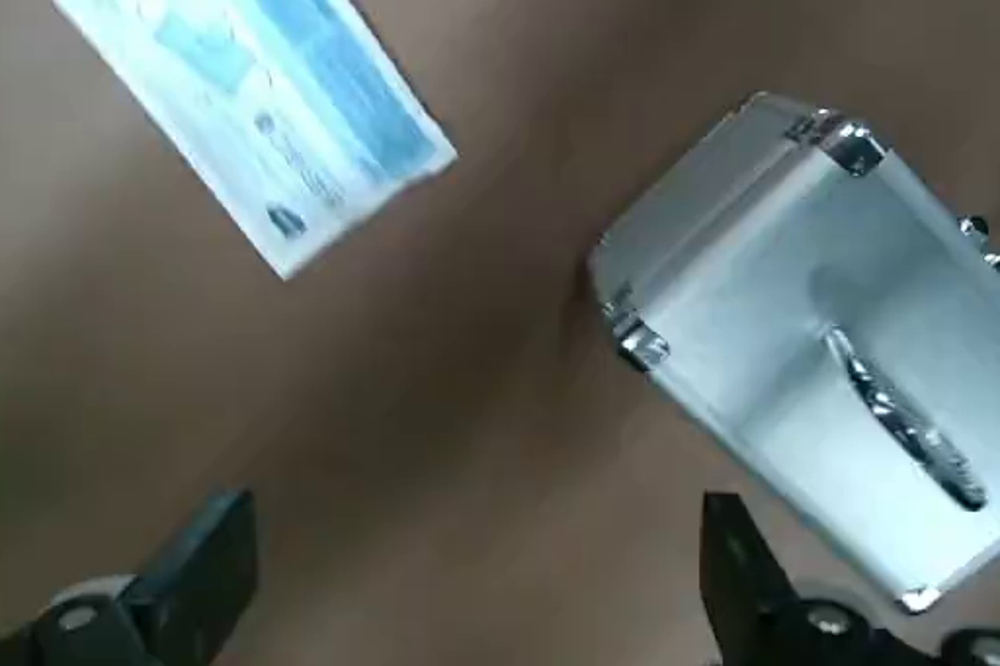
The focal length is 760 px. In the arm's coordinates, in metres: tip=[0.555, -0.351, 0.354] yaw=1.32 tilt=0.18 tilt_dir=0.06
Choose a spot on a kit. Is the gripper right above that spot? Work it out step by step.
Kit: at (872, 364)
Where the gripper would land: (488, 177)
Offset right in the picture ≈ 0.187 m
Offset up in the picture ≈ -0.066 m
Picture right, in the arm's axes = (cos(yaw), sin(yaw)) = (cos(1.32), sin(1.32)) = (0.248, 0.969)
Picture up, in the arm's axes = (-sin(yaw), cos(yaw)) = (-0.969, 0.248)
Move = offset right × picture right + offset up × picture up = 0.187 × (0.248, 0.969) + (-0.066) × (-0.969, 0.248) = (0.110, 0.165) m
Target = tip + move = (0.555, -0.351) + (0.110, 0.165) = (0.665, -0.186) m
Distance to move = √(0.110² + 0.165²) = 0.198 m
Lined up (within 0.02 m)? 0.198 ≥ 0.02, so no
